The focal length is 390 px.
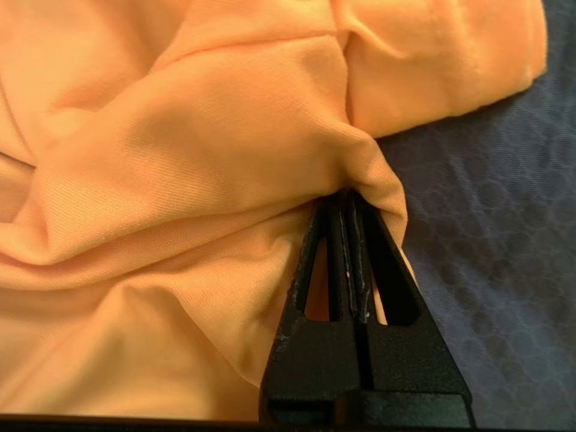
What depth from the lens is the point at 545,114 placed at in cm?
10.1

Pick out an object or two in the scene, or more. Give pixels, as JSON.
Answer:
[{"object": "garment", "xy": [174, 156]}]

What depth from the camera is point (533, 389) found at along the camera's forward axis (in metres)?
0.104

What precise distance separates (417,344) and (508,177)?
0.056m

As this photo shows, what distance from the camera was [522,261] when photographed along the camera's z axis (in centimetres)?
10.3

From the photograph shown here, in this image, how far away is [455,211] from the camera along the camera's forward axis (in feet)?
0.348

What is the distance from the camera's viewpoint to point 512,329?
4.10 inches

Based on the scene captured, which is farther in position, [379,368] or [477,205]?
[477,205]

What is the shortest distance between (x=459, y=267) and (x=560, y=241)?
0.027 m

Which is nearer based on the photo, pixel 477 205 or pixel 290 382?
pixel 290 382

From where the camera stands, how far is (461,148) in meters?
0.107

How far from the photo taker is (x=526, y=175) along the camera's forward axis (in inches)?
4.01

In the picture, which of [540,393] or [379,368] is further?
[540,393]

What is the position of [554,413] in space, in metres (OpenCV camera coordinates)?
(0.075, 0.056, 0.104)

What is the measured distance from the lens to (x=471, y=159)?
0.347 ft

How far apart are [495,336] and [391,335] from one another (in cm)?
4.5

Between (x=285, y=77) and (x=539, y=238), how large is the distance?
0.263ft

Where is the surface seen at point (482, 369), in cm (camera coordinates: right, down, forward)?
(5.5, 4.3, 10.5)
